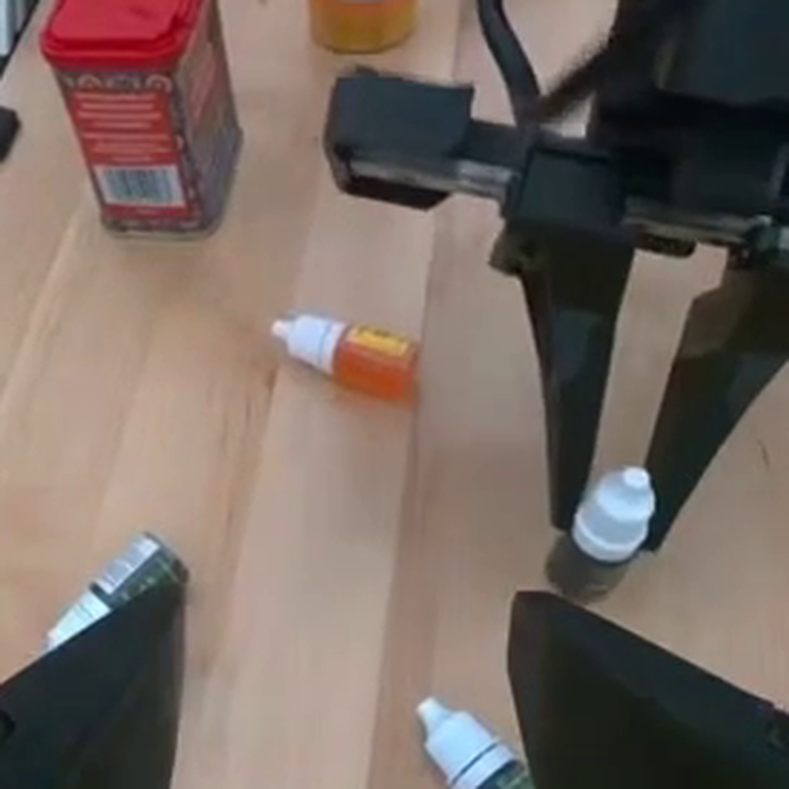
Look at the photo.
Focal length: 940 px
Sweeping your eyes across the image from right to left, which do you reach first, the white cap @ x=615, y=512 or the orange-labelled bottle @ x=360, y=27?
the white cap
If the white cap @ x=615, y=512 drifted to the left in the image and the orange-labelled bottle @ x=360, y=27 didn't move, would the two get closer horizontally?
yes
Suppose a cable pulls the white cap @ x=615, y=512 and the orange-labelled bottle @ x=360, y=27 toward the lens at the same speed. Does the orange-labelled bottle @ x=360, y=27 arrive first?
no
